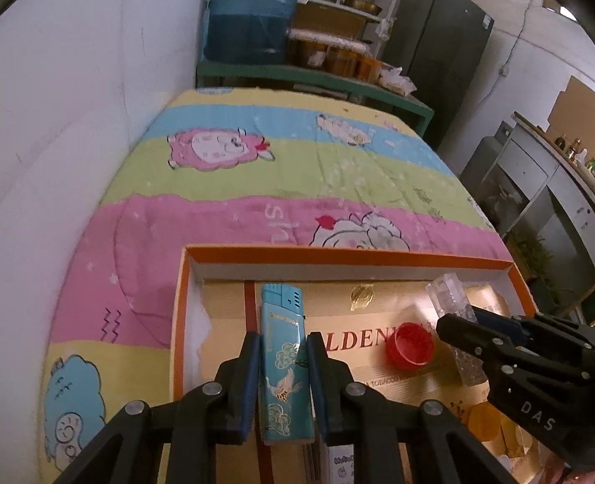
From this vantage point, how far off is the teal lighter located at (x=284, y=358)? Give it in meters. 0.108 meters
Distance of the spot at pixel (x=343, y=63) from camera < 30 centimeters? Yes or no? no
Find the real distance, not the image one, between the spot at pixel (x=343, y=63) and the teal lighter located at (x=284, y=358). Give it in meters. 0.902 meters
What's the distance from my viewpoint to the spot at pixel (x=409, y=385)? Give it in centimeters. 12.9 centimeters
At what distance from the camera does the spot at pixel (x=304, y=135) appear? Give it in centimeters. 32.5 centimeters
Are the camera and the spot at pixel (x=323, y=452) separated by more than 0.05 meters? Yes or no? yes
